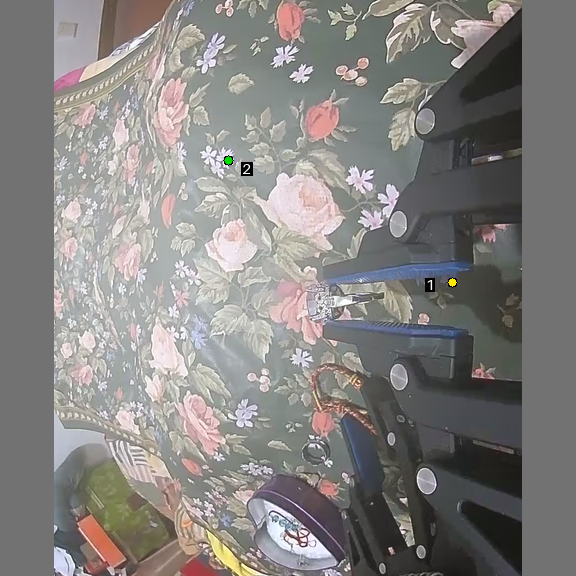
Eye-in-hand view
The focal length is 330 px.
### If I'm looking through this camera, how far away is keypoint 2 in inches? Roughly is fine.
7 in.

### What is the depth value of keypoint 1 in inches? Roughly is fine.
5 in.

